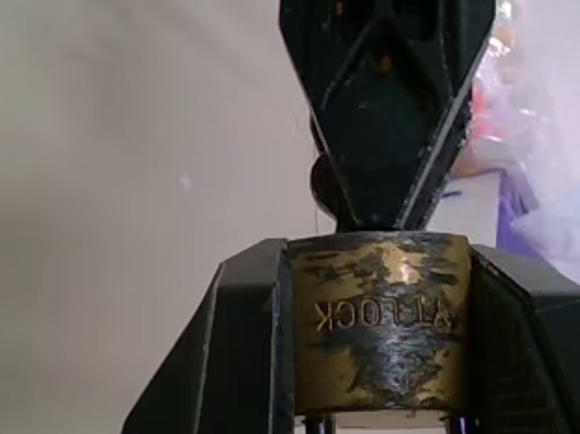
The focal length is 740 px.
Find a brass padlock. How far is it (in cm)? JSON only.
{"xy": [385, 330], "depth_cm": 8.6}
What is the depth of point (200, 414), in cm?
6.5
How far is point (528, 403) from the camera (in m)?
0.069
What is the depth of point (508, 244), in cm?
44.5
